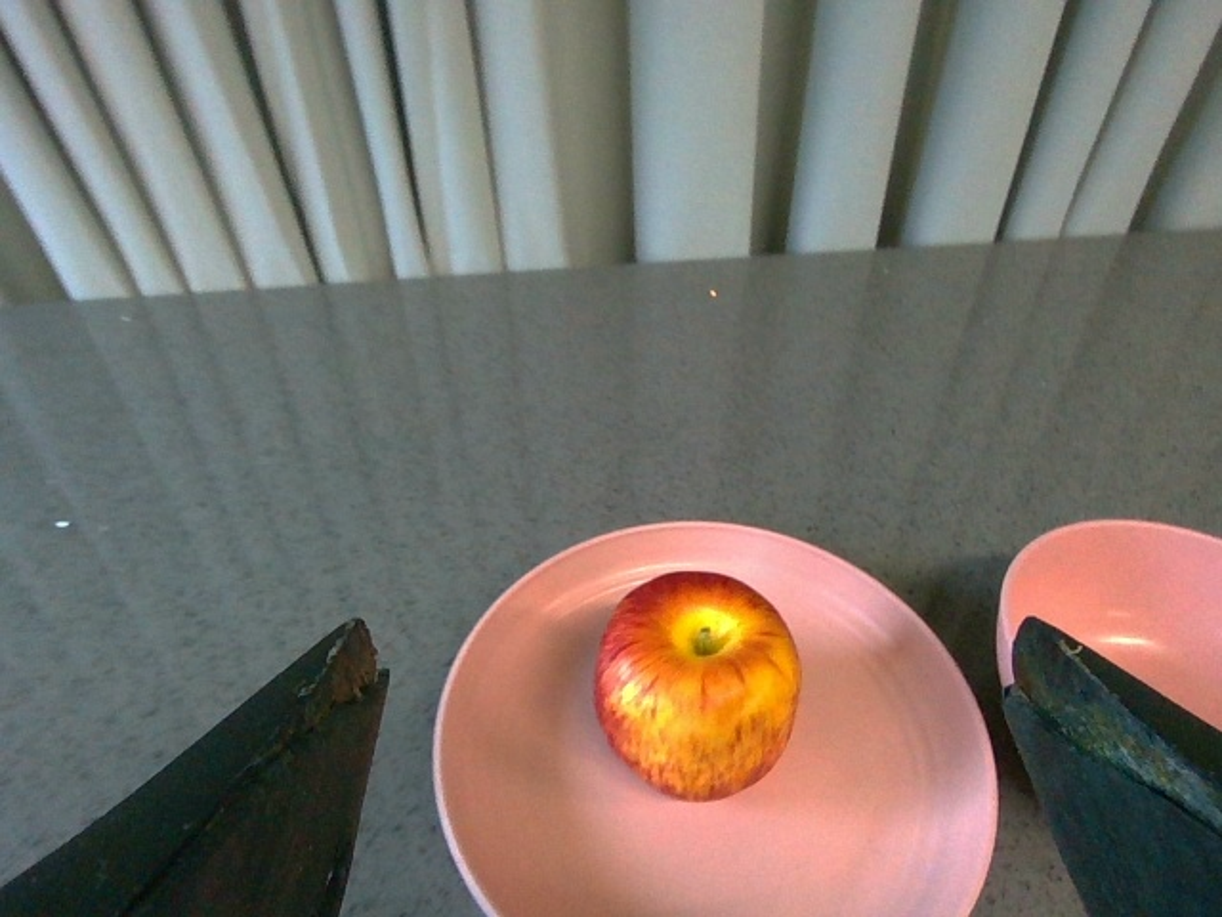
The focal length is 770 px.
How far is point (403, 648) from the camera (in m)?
0.330
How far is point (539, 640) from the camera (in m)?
0.314
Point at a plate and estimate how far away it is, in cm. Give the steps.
Location: (871, 820)
Opposite edges: (438, 719), (982, 719)
Span in pixels = 982 - 438 = 544 px
Actual span ≈ 19.2 cm
Depth = focal length · actual span / span in pixels = 770 · 19.2 / 544 = 27.2 cm
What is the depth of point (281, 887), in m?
0.077
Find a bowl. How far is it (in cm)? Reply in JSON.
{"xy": [1131, 587], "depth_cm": 30.6}
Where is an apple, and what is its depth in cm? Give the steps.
Location: (697, 669)
Opposite edges: (677, 796), (714, 574)
Span in pixels = √((714 - 677)² + (796 - 574)²) = 225 px
Actual span ≈ 7.4 cm
Depth = focal length · actual span / span in pixels = 770 · 7.4 / 225 = 25.3 cm
